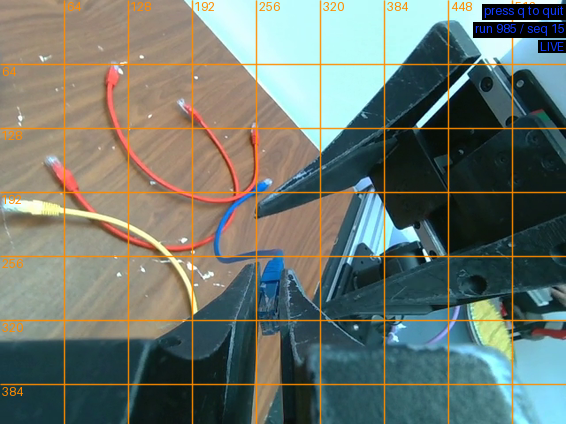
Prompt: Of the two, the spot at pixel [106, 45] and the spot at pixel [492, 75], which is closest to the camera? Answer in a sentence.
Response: The spot at pixel [492, 75] is nearer.

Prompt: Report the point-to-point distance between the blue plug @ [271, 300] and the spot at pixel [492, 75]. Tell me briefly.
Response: ~0.129m

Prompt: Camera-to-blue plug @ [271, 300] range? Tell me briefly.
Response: Around 0.139m.

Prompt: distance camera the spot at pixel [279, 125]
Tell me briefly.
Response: Roughly 0.688m from the viewpoint.

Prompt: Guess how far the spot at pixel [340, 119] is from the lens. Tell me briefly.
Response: 0.753m, roughly.

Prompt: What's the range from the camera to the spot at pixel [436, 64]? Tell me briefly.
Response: Approximately 0.139m.

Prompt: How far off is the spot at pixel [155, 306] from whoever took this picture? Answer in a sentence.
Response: I'd estimate 0.371m.

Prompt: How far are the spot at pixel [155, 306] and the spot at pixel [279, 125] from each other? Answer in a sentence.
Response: It comes to 0.440m.

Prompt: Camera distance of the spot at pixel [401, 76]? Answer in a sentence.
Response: The depth is 0.149m.

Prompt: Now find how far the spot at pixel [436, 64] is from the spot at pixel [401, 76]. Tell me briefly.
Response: 0.015m or so.

